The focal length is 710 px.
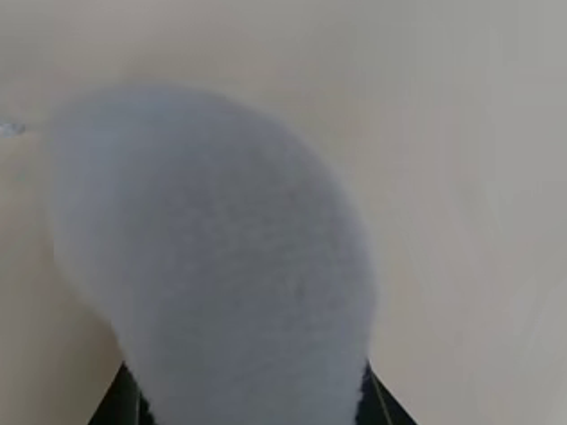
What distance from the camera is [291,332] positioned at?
65mm

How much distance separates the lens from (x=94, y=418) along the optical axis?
0.203ft

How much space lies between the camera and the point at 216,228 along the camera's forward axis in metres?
0.070

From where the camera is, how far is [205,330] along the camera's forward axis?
6.4 centimetres

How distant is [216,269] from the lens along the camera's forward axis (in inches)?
2.63

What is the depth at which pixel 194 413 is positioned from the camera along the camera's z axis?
6.3 cm

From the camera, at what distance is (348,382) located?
0.221ft

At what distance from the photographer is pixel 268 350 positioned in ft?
0.214
